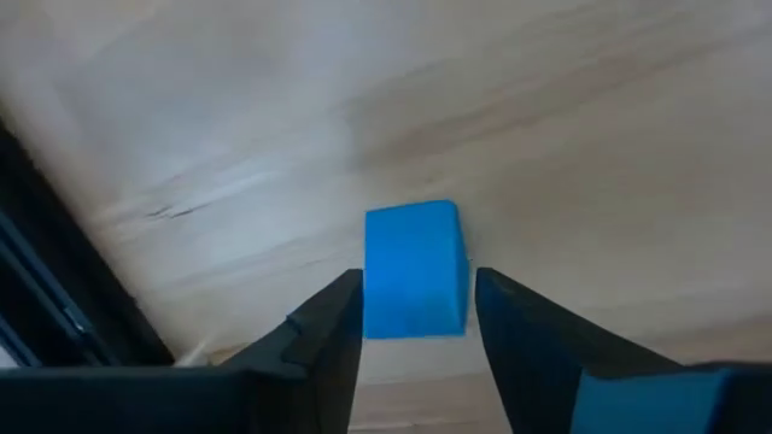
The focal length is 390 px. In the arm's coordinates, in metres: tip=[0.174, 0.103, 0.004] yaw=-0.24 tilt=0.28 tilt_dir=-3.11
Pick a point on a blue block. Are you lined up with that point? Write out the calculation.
Blue block: at (413, 268)
Where the gripper would land: (426, 283)
Gap right in the image: about -0.006 m
Gap up in the image: about 0.003 m
Image right, in the arm's axes = (cos(yaw), sin(yaw)) = (cos(-0.24), sin(-0.24)) = (0.971, -0.238)
Image up, in the arm's axes = (-sin(yaw), cos(yaw)) = (0.238, 0.971)
Move = gap right * image right + gap up * image up = -0.006 * (0.971, -0.238) + 0.003 * (0.238, 0.971) = (-0.005, 0.004) m
Goal = tip + move = (0.174, 0.103) + (-0.005, 0.004) = (0.169, 0.107) m
Distance to move = sqrt((-0.005)^2 + 0.004^2) = 0.006 m
Lined up (within 0.02 m)? 0.006 < 0.02, so yes
